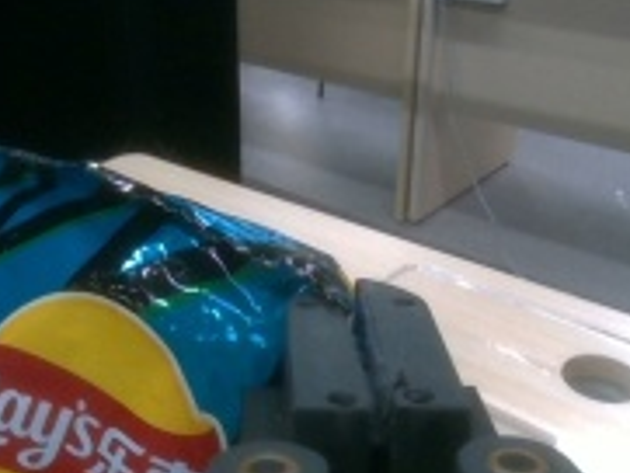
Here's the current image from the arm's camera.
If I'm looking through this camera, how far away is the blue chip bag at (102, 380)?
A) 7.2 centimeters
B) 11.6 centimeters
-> B
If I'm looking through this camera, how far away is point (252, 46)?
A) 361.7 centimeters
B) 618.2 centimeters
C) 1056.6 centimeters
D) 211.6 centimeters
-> D
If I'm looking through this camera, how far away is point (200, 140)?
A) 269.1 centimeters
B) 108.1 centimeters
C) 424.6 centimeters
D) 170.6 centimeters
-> D
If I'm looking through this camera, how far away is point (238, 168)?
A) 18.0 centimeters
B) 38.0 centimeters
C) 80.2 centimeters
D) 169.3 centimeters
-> D
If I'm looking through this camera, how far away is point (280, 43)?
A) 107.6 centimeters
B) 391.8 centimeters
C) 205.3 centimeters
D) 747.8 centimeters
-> C
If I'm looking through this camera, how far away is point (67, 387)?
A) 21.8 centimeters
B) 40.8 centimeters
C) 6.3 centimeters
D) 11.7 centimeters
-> D
